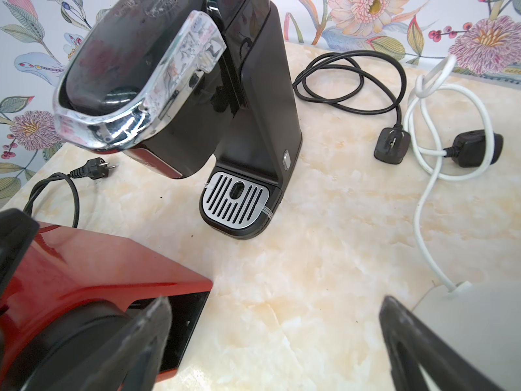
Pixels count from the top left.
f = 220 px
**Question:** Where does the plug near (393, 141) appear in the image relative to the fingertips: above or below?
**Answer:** Above

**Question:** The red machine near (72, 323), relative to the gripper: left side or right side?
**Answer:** Left

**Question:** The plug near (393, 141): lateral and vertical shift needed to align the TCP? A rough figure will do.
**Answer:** Right: 163 millimetres / up: 5 millimetres

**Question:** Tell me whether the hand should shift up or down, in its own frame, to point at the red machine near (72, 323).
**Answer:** Down

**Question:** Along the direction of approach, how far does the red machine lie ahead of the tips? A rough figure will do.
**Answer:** About 17 millimetres

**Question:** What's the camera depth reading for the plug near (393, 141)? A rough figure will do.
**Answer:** About 303 millimetres

